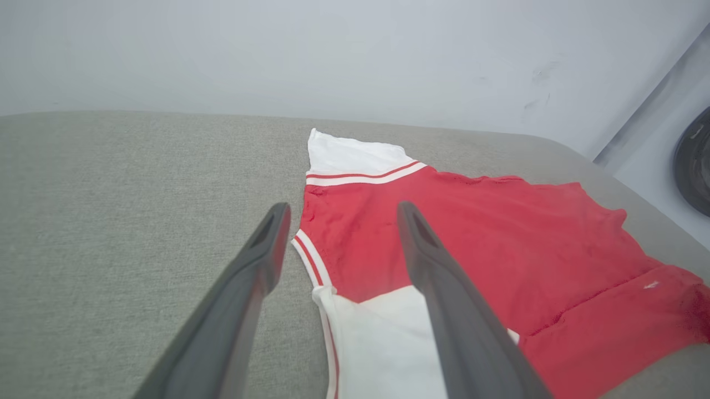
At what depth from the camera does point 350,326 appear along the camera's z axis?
185 millimetres

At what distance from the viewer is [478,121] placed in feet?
2.522

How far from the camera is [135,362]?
15.5 cm

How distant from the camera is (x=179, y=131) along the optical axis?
0.353 metres

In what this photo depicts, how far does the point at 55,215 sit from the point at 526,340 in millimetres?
401

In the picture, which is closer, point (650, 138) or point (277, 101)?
point (277, 101)

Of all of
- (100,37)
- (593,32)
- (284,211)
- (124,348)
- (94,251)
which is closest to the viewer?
(284,211)

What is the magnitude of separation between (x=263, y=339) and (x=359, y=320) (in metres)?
0.066

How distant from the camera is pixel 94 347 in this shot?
0.155 m

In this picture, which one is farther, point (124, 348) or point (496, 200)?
point (496, 200)

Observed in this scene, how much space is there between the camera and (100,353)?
0.505 ft

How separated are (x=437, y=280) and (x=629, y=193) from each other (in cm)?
62.0

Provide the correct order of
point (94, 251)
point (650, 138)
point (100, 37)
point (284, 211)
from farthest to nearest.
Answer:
point (650, 138)
point (100, 37)
point (94, 251)
point (284, 211)

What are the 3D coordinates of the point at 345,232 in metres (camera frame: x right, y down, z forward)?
(-0.008, 0.039, 0.252)

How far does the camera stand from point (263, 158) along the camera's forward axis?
0.329 meters

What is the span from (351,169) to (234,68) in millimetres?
364

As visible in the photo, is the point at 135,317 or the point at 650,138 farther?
the point at 650,138

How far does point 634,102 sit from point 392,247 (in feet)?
3.809

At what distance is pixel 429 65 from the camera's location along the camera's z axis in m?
0.625

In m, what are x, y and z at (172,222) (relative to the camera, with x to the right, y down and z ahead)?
(-0.157, 0.028, 0.232)

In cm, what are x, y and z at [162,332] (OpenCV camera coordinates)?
(-12.4, 9.2, 16.9)

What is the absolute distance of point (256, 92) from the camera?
1.846ft

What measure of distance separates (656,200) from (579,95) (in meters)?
0.516
